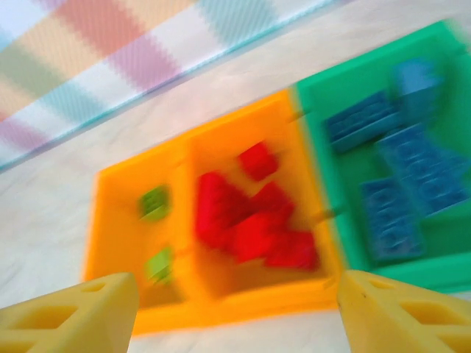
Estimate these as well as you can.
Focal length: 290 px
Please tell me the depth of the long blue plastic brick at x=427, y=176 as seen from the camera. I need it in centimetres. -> That's 21.6 cm.
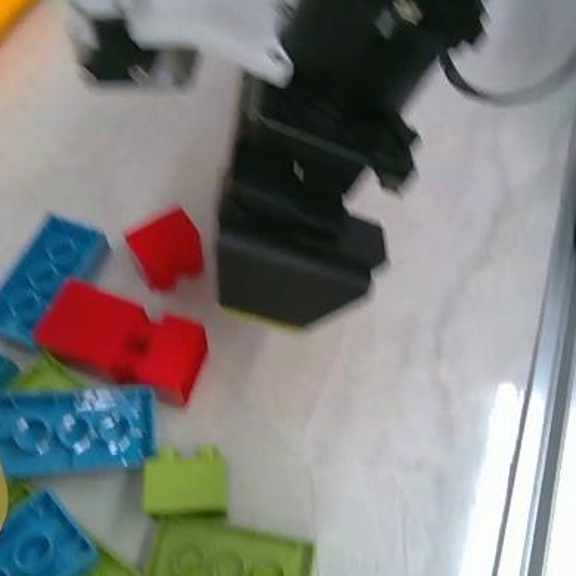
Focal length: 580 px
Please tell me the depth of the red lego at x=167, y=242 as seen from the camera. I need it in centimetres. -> That's 27.6 cm.
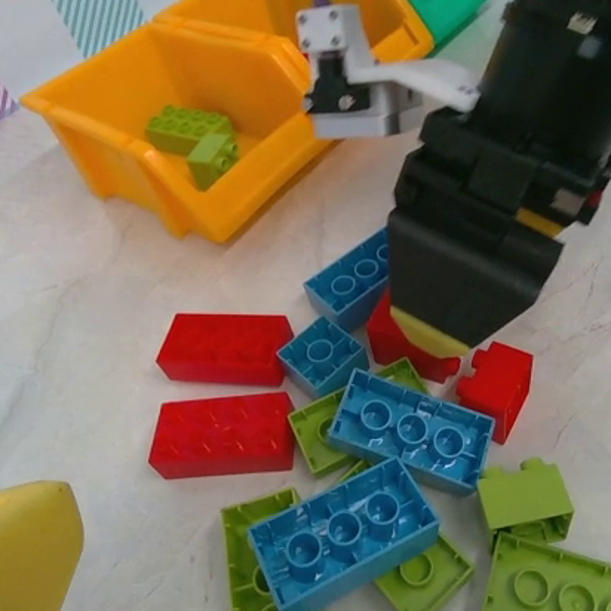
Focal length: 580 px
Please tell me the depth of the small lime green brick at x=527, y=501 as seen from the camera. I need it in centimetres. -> That's 21.4 cm.
